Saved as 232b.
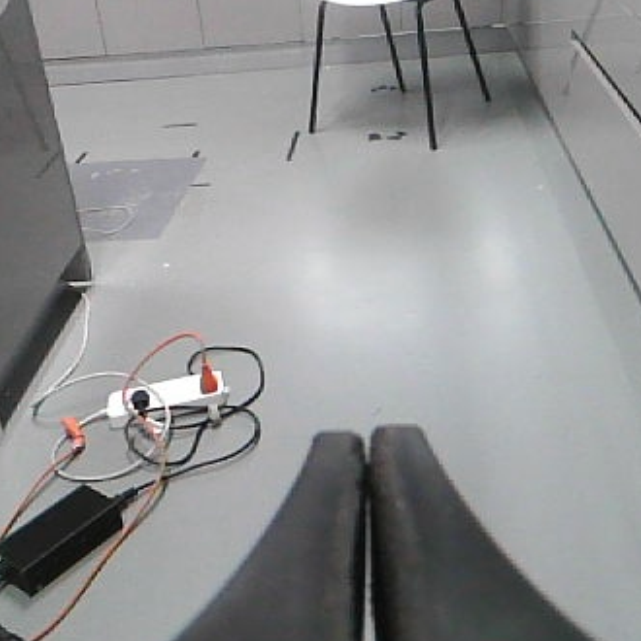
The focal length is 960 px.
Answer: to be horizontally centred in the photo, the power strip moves right.
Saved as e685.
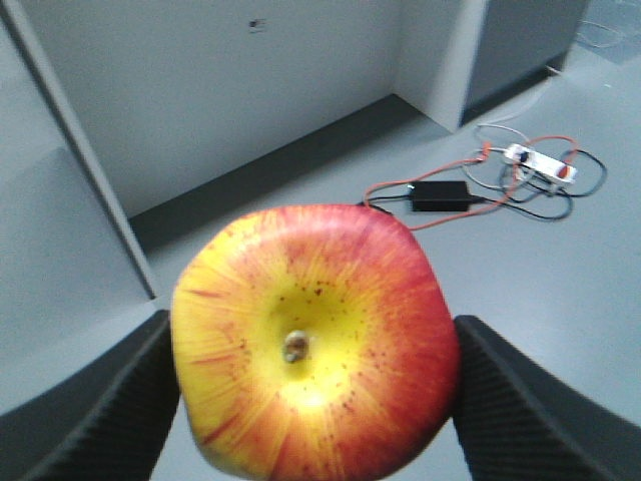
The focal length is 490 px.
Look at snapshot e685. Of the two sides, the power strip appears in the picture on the right.
